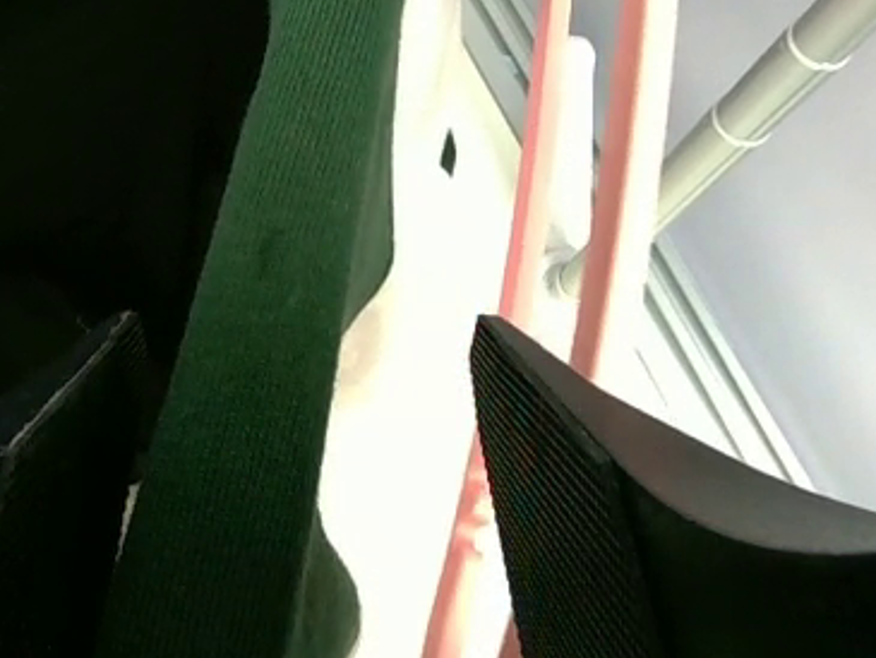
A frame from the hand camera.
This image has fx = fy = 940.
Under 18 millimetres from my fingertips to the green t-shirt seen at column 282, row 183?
No
